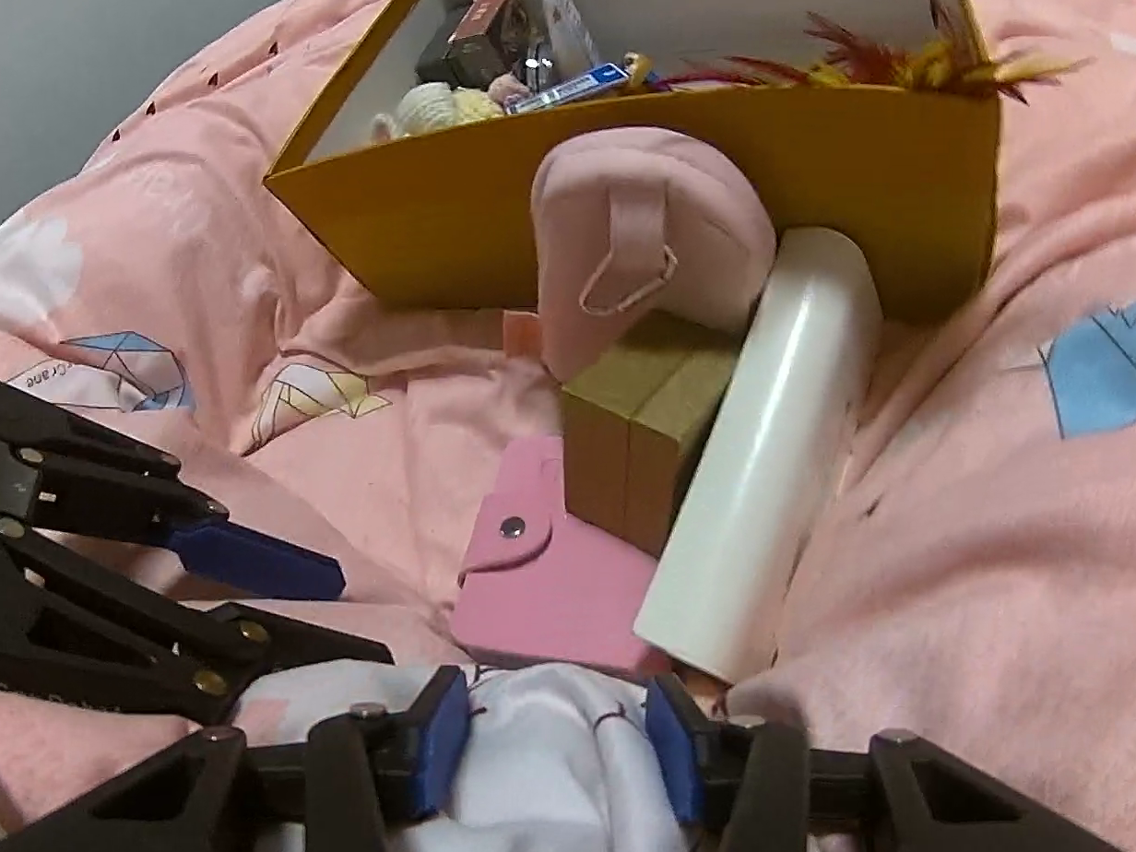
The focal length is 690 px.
Prompt: In pixel coordinates where y counts downward from the top row, which of the white tube seen at (x=776, y=446) or the pink pouch seen at (x=643, y=218) has the larger y value?
Response: the white tube

Prompt: Measuring distance in pixels from the image's bottom edge, which of the pink pouch seen at (x=643, y=218) or the white tube seen at (x=776, y=446) is closer?
Response: the white tube

